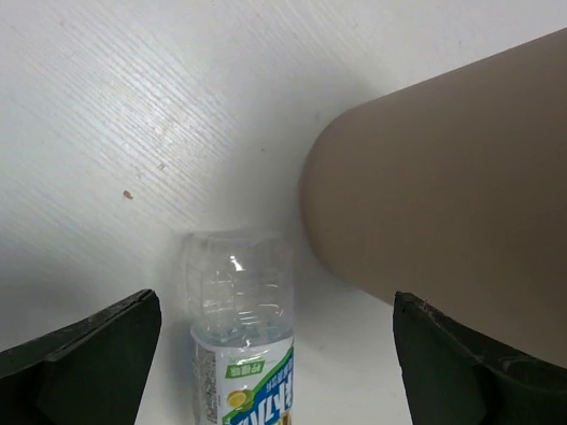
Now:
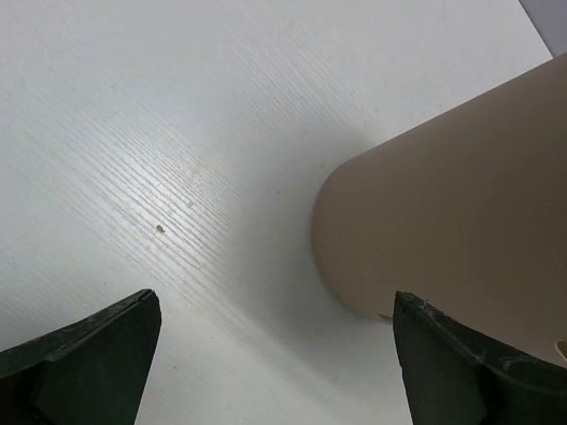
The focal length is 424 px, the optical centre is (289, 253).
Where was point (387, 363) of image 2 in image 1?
[380, 331]
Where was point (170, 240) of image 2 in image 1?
[140, 207]
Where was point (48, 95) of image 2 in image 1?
out of view
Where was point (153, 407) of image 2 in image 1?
hidden
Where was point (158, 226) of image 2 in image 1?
[125, 192]
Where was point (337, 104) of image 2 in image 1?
[336, 43]
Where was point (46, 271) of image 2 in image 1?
[0, 246]
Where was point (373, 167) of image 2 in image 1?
[371, 129]
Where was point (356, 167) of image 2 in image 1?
[353, 124]
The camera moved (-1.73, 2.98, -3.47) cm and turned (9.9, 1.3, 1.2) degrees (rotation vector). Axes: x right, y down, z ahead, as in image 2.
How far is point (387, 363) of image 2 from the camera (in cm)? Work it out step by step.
Same point in image 1: (380, 331)
Lens distortion: small
Without the rotation = (380, 331) rotated by (-9.9, -1.3, -1.2) degrees = (377, 408)
Parallax in y = 408 − 363 = 45 px
Pixels from centre = 408 − 253 = 155 px
Depth = (focal length × move down − pixels from centre × move ahead) ÷ parallax = (424 × 2.98 − 155 × (-3.47)) ÷ 45 = (1263.52 − (-537.85)) ÷ 45 = 1801.37 ÷ 45 = 40.0 cm
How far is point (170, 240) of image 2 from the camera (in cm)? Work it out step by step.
Same point in image 1: (140, 207)
Lens distortion: small
Without the rotation = (140, 207) rotated by (-9.9, -1.3, -1.2) degrees = (129, 284)
Parallax in y = 284 − 240 = 44 px
Pixels from centre = 284 − 253 = 31 px
Depth = (focal length × move down − pixels from centre × move ahead) ÷ parallax = (424 × 2.98 − 31 × (-3.47)) ÷ 44 = (1263.52 − (-107.57)) ÷ 44 = 1371.09 ÷ 44 = 31.2 cm
